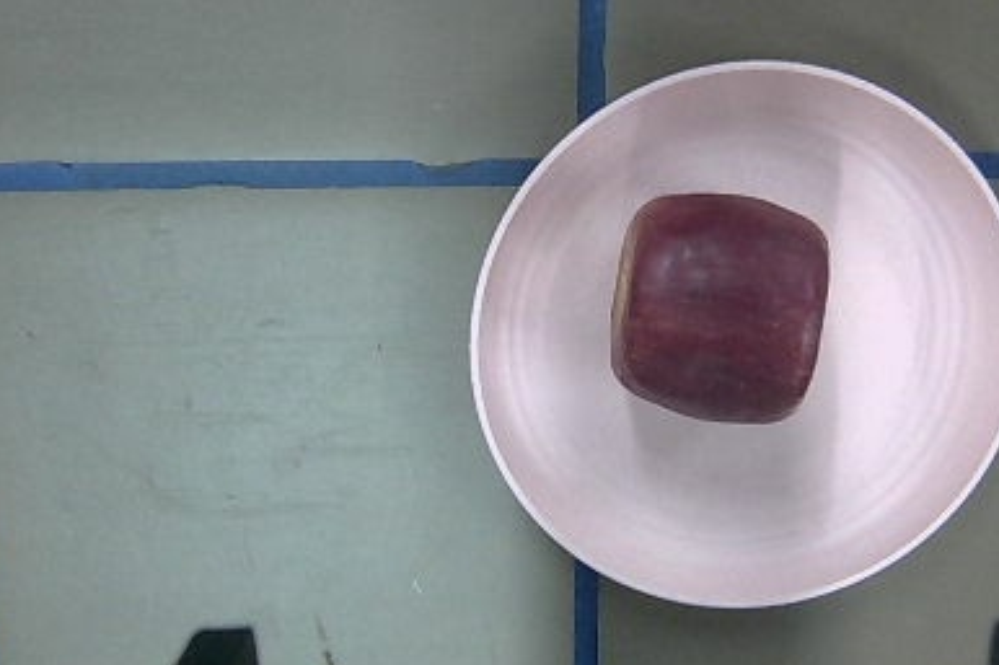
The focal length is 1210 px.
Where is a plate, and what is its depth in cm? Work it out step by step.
Position in the image: (705, 513)
Edge pixels: (749, 63), (749, 606)
Size in the image = 606 − 63 = 543 px
Physical size ≈ 19.4 cm
Depth = focal length × physical size ÷ size in the image = 1210 × 19.4 ÷ 543 = 43.2 cm
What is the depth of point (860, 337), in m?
0.44
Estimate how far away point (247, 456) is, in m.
0.46
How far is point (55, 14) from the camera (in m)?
0.42
